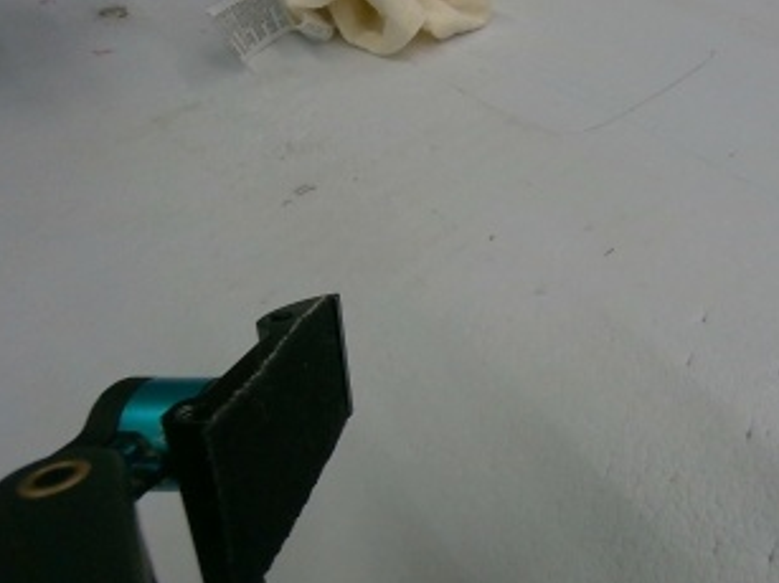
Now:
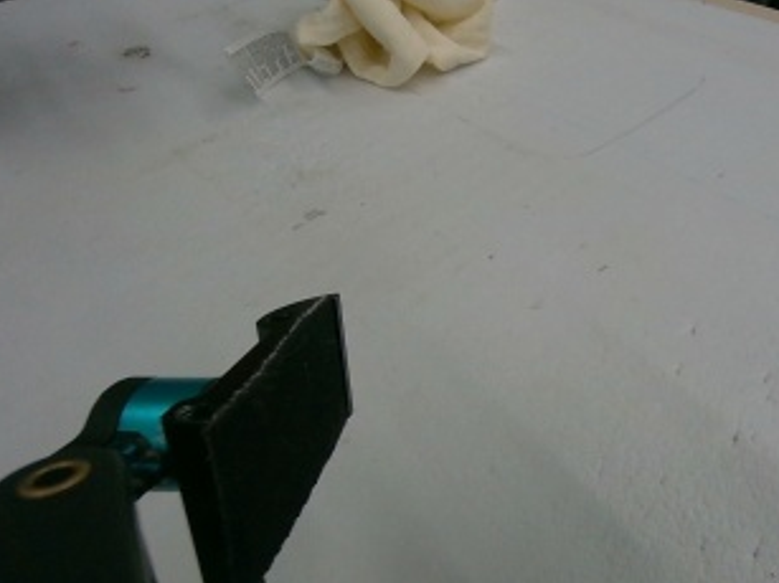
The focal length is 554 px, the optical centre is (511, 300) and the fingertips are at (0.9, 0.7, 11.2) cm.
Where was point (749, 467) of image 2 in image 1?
[763, 466]
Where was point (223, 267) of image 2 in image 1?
[208, 244]
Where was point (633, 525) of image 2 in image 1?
[642, 527]
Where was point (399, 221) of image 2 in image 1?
[395, 198]
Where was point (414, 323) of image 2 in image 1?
[412, 307]
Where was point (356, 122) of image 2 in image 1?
[348, 92]
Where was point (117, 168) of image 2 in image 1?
[93, 137]
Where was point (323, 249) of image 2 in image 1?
[315, 227]
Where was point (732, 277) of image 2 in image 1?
[743, 263]
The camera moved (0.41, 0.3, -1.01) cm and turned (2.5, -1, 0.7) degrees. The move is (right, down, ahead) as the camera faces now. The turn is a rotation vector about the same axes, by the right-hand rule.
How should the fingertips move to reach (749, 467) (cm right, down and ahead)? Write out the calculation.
In image 1: (763, 466)
Lens distortion: small
With the camera's turn undone = (763, 466) rotated by (-2.5, 1, -0.7) degrees = (781, 491)
Shift in x = 781 - 749 = 32 px
Pixels from centre = 781 - 511 = 270 px
Depth = (focal length * move right - pixels from centre * move ahead) / shift = (554 * 0.41 - 270 * (-1.01)) / 32 = (227.14 - (-272.7)) / 32 = 499.84 / 32 = 15.6 cm
Right of the camera = (x - centre x) * depth / focal length = (749 - 511) * 15.6 / 554 = 6.7 cm
Down from the camera = (y - centre y) * depth / focal length = (467 - 300) * 15.6 / 554 = 4.7 cm
Offset = (right, down, depth) - fingertips = (6.7, 4.7, 15.6) - (0.9, 0.7, 11.2) = (5.8, 4.0, 4.4) cm
If I closed now, would that point be between the fingertips? no
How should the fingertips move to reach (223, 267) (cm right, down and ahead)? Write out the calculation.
In image 1: (208, 244)
Lens distortion: small
With the camera's turn undone = (208, 244) rotated by (-2.5, 1, -0.7) degrees = (221, 272)
Shift in y = 272 - 267 = 5 px, too small to triangulate
Depth ~ 21.6 cm
Right of the camera = (x - centre x) * depth / focal length = (223 - 511) * 21.6 / 554 = -11.2 cm
Down from the camera = (y - centre y) * depth / focal length = (267 - 300) * 21.6 / 554 = -1.3 cm
Offset = (right, down, depth) - fingertips = (-11.2, -1.3, 21.6) - (0.9, 0.7, 11.2) = (-12.1, -2.0, 10.4) cm
If I closed now, would that point be between the fingertips? no
